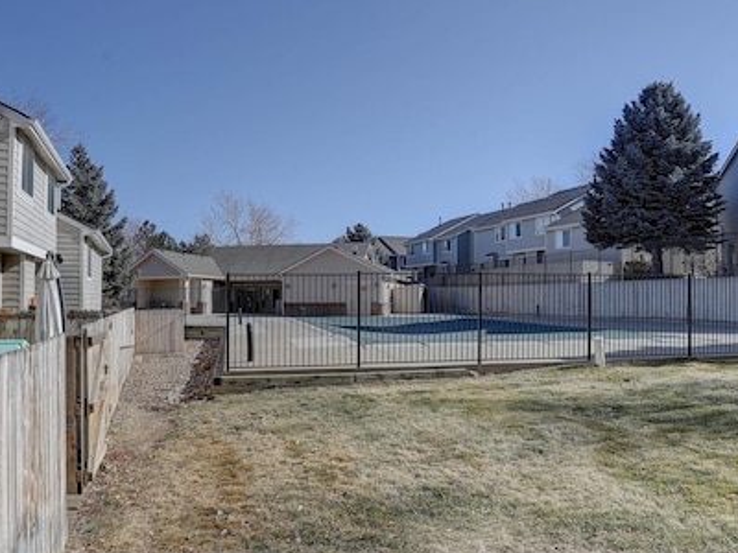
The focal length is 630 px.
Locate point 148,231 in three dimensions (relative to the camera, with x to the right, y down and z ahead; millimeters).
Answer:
(-21561, -4352, 60991)

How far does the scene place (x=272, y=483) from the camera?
5672mm

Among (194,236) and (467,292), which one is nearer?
(467,292)

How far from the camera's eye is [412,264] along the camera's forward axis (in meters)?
66.9

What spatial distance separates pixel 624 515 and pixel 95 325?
5.87 m

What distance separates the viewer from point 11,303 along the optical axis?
627 inches

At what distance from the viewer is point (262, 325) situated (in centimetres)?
2391

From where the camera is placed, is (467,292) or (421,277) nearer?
(467,292)

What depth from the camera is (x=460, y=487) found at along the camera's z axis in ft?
18.2

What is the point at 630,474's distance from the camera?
5.93 meters

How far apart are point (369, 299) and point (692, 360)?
27712 millimetres

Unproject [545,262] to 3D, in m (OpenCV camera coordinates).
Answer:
(10.77, -0.79, 39.37)

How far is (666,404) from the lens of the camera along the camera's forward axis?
353 inches

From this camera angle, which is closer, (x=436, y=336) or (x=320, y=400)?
(x=320, y=400)

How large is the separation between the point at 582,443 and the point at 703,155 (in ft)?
98.2

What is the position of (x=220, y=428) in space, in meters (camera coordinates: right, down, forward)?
(-1.91, 1.96, 7.96)

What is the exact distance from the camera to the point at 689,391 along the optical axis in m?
9.83

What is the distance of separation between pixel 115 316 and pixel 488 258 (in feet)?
136

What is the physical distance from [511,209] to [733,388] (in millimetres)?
39533

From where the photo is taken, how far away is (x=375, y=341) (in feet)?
58.1

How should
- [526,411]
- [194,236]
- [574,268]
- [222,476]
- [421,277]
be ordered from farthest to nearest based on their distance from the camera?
1. [194,236]
2. [421,277]
3. [574,268]
4. [526,411]
5. [222,476]

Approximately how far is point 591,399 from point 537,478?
3935 mm

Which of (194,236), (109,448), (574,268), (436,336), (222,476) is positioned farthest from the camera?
(194,236)
